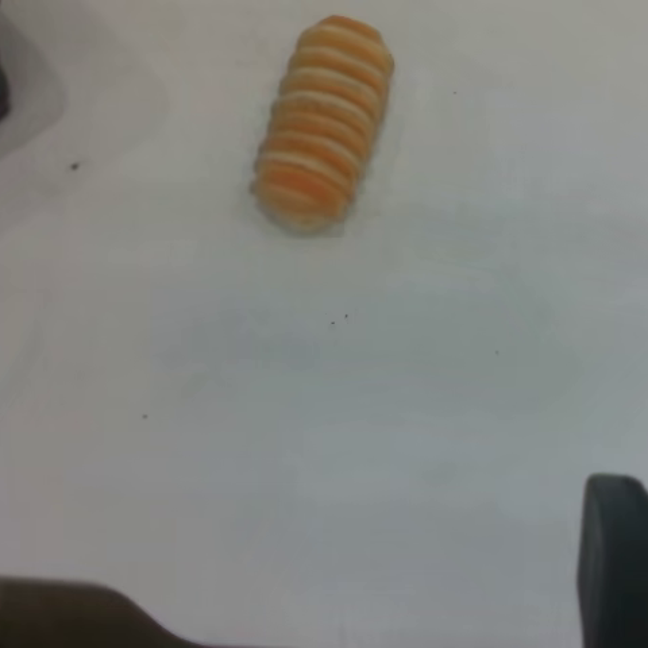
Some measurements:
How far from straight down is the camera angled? 27°
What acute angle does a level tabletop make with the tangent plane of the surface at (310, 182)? 20°
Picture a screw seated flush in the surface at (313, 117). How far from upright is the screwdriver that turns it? 2°
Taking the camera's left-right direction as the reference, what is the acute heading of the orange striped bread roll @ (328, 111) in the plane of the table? 75°
